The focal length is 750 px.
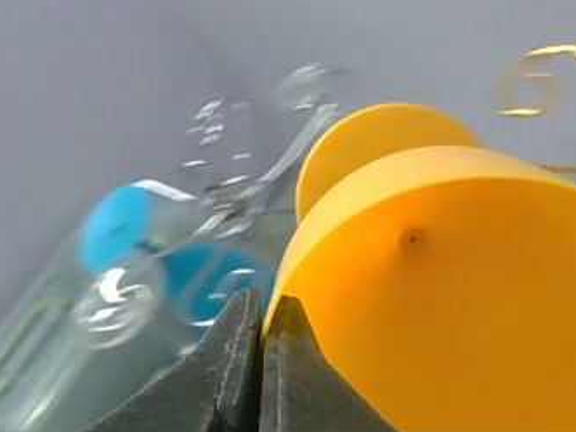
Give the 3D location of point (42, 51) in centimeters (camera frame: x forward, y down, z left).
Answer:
(88.2, -19.3, 28.7)

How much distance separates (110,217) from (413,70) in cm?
40.6

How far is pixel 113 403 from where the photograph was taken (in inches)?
29.40

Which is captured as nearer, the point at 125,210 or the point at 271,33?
the point at 125,210

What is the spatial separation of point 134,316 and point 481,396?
354 millimetres

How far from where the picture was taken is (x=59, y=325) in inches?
30.62

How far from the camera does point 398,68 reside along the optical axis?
0.849 metres

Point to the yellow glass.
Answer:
[519, 302]

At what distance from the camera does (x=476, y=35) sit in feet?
2.427

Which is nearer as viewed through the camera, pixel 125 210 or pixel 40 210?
pixel 125 210

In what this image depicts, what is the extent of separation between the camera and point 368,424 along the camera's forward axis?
0.079 meters

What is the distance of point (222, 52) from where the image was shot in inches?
40.46

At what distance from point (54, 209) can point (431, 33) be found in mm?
484

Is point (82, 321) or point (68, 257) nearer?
point (82, 321)

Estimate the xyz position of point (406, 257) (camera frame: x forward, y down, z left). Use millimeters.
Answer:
(158, 9, -25)

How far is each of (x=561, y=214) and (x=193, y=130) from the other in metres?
0.921

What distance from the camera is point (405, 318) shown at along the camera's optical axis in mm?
160

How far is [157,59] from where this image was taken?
3.250 ft
